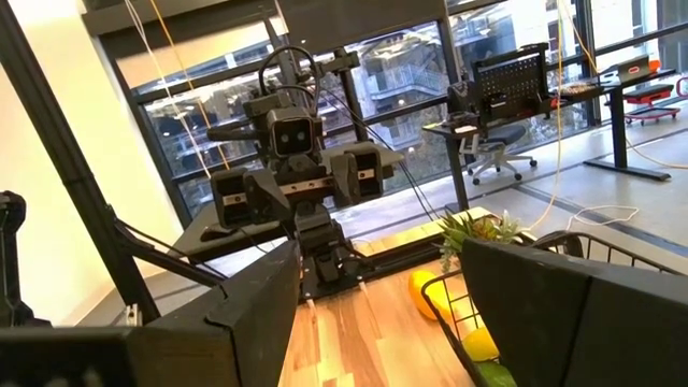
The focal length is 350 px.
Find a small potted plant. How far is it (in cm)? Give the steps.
Pixel: (492, 229)
Edges: (441, 245), (512, 218)
Size in the image = sqrt((512 - 441)^2 + (245 - 218)^2) = 76 px
Real size ≈ 12.8 cm
Distance from the camera = focal length * real size / size in the image = 350 * 12.8 / 76 = 58.9 cm
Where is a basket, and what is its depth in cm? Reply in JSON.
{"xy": [578, 245], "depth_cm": 58.2}
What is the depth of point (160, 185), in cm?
345.5
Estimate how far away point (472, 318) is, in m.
0.51
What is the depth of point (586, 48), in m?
3.70
